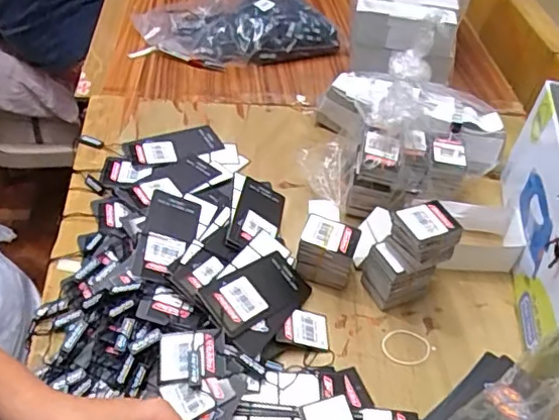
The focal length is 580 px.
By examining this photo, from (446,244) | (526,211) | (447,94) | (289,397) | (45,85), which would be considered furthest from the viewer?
(45,85)

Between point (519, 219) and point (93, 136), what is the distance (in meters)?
0.472

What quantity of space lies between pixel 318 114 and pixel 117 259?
32.2 cm

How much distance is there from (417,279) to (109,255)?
0.929ft

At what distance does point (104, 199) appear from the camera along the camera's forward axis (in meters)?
0.594

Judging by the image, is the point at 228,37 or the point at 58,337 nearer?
the point at 58,337

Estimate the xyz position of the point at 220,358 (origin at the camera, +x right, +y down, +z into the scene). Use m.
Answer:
(-0.045, 0.115, 0.449)

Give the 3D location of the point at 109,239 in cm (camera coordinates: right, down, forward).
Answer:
(-16.1, 2.8, 54.9)

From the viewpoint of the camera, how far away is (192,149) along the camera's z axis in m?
0.659

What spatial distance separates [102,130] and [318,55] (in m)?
0.351

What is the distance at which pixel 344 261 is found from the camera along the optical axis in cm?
52.8

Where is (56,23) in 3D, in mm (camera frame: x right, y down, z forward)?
(-420, -350, 1087)

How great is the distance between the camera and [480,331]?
0.543m

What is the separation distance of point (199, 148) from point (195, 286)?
8.62 inches

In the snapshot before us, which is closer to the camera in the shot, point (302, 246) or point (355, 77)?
point (302, 246)

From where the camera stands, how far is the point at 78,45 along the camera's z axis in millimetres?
1115

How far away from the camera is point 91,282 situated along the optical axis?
51.3 cm

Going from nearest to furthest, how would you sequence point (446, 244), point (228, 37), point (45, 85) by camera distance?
point (446, 244)
point (228, 37)
point (45, 85)

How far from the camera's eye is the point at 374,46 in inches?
28.36

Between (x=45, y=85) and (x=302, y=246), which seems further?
(x=45, y=85)

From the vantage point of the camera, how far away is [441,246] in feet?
1.628

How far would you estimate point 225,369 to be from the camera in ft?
1.462

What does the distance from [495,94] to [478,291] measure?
15.73 inches
